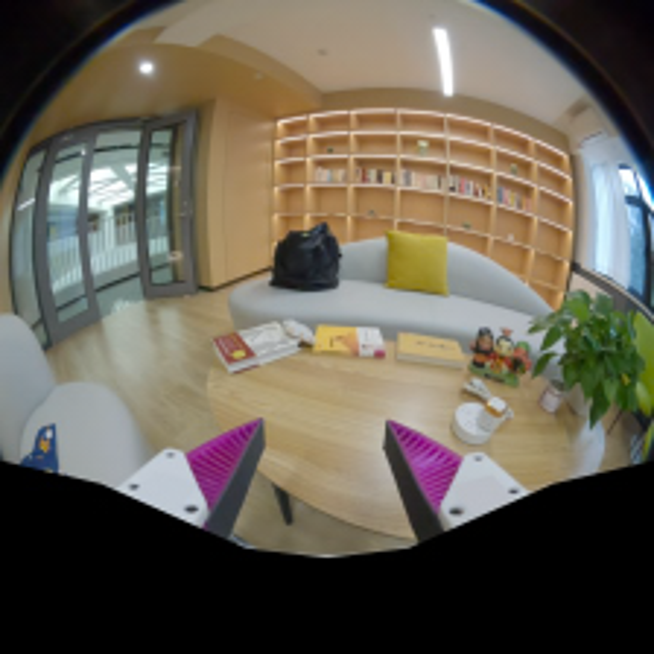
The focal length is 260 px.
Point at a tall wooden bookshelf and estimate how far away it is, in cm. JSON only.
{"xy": [424, 182], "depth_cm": 240.4}
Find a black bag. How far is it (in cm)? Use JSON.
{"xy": [308, 258], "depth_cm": 126.1}
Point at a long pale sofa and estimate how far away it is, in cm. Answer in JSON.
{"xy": [381, 293], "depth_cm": 138.0}
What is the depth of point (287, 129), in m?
2.560
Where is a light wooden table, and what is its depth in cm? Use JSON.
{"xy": [322, 410], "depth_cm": 50.7}
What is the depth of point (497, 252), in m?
2.366
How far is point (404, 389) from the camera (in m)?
0.575
